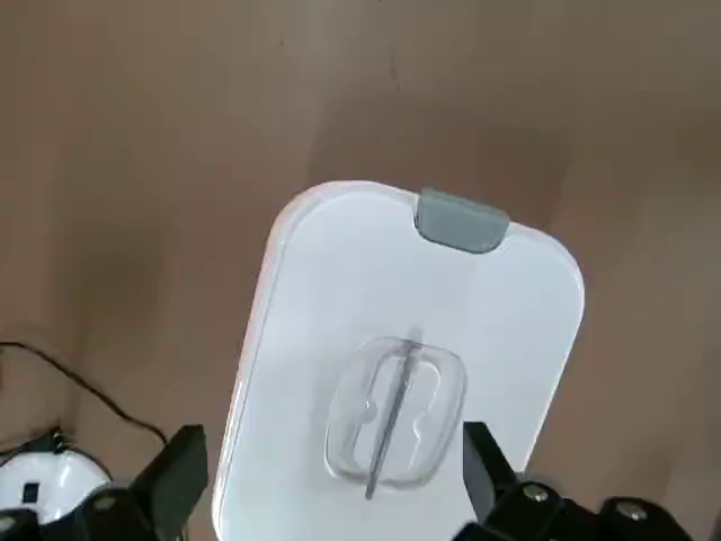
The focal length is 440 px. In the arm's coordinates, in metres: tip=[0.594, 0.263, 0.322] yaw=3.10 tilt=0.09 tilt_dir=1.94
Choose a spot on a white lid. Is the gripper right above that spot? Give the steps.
White lid: at (349, 282)
Going straight down, the gripper lands at: (342, 306)
Offset right in the image: about 0.005 m
Offset up in the image: about 0.017 m
Image right, in the arm's axes = (cos(yaw), sin(yaw)) = (cos(3.10), sin(3.10)) = (-0.999, 0.042)
Image up, in the arm's axes = (-sin(yaw), cos(yaw)) = (-0.042, -0.999)
Move = offset right * image right + offset up * image up = 0.005 * (-0.999, 0.042) + 0.017 * (-0.042, -0.999) = (-0.006, -0.017) m
New position = tip + move = (0.594, 0.263) + (-0.006, -0.017) = (0.588, 0.246) m
Distance to move = sqrt((-0.006)^2 + (-0.017)^2) = 0.018 m
Lined up (within 0.02 m)? 0.018 < 0.02, so yes
